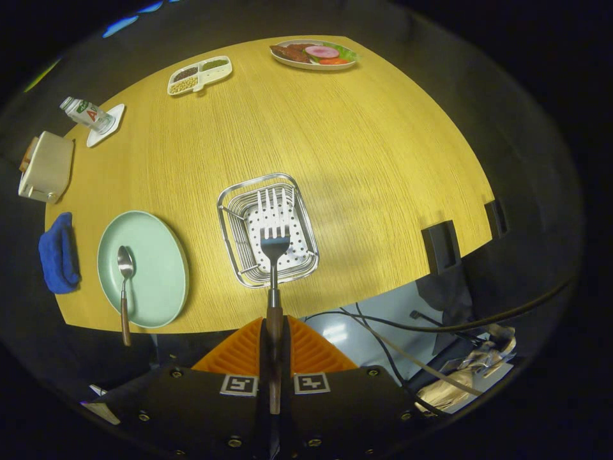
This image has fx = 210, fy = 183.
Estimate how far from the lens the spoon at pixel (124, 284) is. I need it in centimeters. 22.7 cm
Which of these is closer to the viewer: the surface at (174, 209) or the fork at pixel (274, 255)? the fork at pixel (274, 255)
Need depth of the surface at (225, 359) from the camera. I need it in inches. 3.0 in
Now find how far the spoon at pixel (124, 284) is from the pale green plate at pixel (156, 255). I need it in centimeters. 9.6 cm
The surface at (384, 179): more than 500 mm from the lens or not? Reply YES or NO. NO
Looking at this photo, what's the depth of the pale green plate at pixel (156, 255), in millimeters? 248 mm
